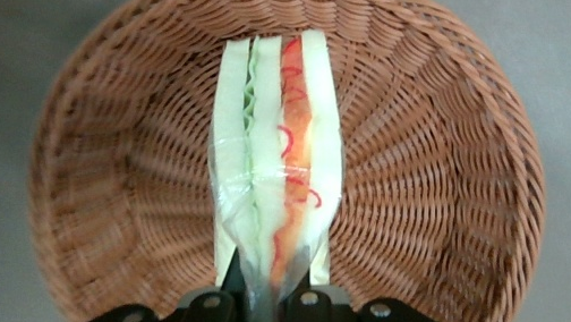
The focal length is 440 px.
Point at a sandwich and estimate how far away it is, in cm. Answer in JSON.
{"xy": [277, 166], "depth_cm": 13.9}
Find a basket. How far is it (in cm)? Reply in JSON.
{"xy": [444, 177], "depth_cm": 28.5}
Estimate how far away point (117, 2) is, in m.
0.28
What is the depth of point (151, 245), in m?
0.30
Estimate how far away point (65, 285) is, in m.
0.26
